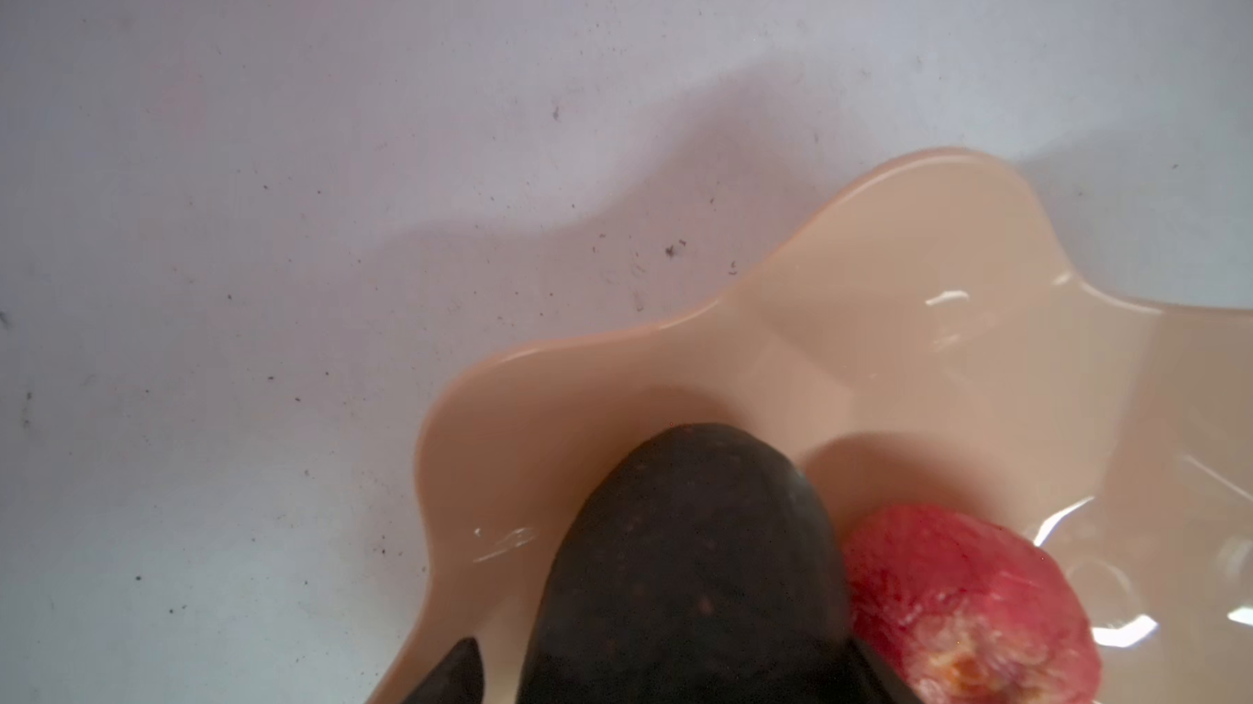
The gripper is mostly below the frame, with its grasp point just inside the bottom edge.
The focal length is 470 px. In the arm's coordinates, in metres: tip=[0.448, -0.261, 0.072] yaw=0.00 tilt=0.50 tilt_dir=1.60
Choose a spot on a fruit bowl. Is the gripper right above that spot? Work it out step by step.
Fruit bowl: at (916, 350)
Where the gripper would land: (649, 675)
Gap right in the picture: about 0.067 m
Gap up in the picture: about 0.065 m
Picture right, in the arm's axes = (cos(yaw), sin(yaw)) = (cos(0.00), sin(0.00)) = (1.000, 0.000)
Picture up, in the arm's axes = (-sin(yaw), cos(yaw)) = (0.000, 1.000)
Move = gap right * picture right + gap up * picture up = 0.067 * (1.000, 0.000) + 0.065 * (0.000, 1.000) = (0.067, 0.065) m
New position = tip + move = (0.448, -0.261) + (0.067, 0.065) = (0.515, -0.196) m
Distance to move = sqrt(0.067^2 + 0.065^2) = 0.093 m
Lined up (within 0.02 m)? 0.093 >= 0.02, so no
